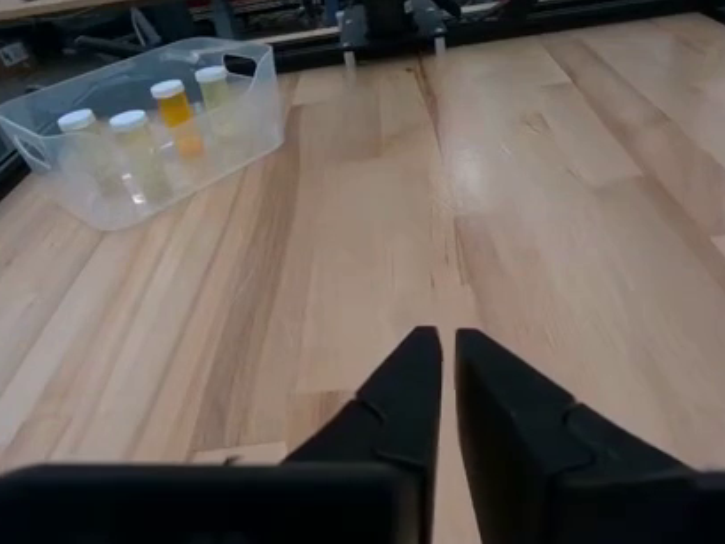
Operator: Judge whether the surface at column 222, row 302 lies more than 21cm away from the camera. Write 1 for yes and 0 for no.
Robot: 1
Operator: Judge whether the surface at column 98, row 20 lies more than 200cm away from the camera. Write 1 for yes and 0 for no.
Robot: 1
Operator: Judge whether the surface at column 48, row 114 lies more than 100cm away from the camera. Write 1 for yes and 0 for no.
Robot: 0
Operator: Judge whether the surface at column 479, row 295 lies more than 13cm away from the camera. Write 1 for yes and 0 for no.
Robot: 1
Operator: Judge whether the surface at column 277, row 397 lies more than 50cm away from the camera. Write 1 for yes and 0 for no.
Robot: 0
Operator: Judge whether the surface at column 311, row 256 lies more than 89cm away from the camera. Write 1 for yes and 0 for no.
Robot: 0
